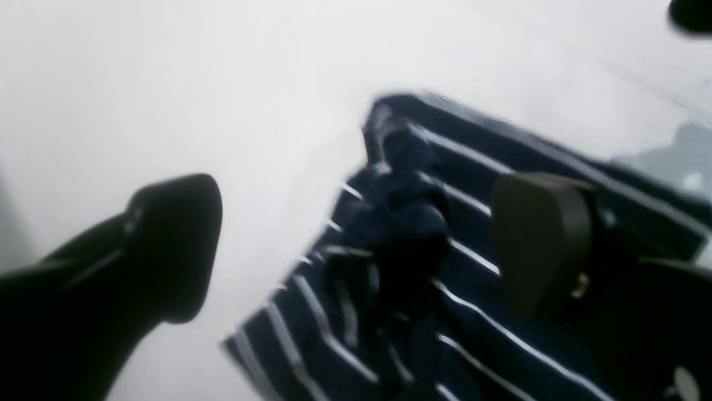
Prompt: how far away is the spot at pixel (646, 40) from the camera in this shot
A. 14.0 cm
B. 26.1 cm
C. 48.9 cm
D. 7.5 cm
Response: B.

Prompt: Estimate depth: the spot at pixel (648, 147).
A. 15.4 cm
B. 34.5 cm
C. 23.1 cm
Response: C.

Prompt: How far do you reckon the spot at pixel (278, 243) is from the spot at pixel (221, 301)?
A. 25.6 cm
B. 2.6 cm
C. 12.0 cm
D. 5.6 cm
Response: D.

Prompt: Is the spot at pixel (513, 17) out past 10 cm from the camera?
A. No
B. Yes
Response: B.

Prompt: distance from camera to the spot at pixel (270, 280)?
A. 6.0 cm
B. 24.3 cm
C. 12.1 cm
D. 48.6 cm
Response: B.

Prompt: The spot at pixel (648, 147) to the spot at pixel (513, 17), how far?
A. 6.5 cm
B. 22.0 cm
C. 14.6 cm
D. 9.7 cm
Response: C.

Prompt: Depth estimate for the spot at pixel (221, 301), please.
A. 46.9 cm
B. 24.6 cm
Response: B.

